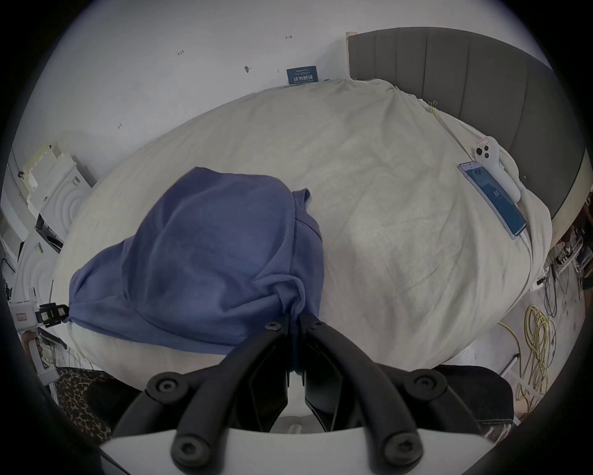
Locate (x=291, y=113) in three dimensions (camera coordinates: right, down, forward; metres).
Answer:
(-0.014, -0.308, 0.365)

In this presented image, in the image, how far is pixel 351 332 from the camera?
0.12m

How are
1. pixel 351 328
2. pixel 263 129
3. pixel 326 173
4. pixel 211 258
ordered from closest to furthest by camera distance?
pixel 351 328, pixel 211 258, pixel 326 173, pixel 263 129

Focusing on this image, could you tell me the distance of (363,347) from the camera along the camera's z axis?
0.371 feet

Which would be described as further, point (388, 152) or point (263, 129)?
point (263, 129)

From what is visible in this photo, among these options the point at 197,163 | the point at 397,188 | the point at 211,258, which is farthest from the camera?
the point at 197,163

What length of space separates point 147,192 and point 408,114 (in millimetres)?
635

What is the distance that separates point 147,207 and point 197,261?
0.25 metres

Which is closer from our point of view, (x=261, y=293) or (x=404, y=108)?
(x=261, y=293)

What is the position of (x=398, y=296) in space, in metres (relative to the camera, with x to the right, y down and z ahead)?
(0.086, 0.049, 0.128)

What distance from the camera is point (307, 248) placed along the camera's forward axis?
145 mm

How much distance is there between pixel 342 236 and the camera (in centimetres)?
16.8

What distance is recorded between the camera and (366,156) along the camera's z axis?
0.747 feet

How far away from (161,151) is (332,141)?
1.948 feet

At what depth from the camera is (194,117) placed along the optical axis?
32.17 inches

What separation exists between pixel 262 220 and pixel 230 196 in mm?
51

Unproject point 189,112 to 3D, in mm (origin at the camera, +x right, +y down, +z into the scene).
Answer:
(-678, -792, 783)

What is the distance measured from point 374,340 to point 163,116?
1.42 meters

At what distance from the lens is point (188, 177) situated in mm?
208

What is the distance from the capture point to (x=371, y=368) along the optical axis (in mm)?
50

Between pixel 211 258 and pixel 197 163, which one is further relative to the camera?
pixel 197 163

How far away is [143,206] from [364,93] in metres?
0.68

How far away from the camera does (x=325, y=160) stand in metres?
0.24
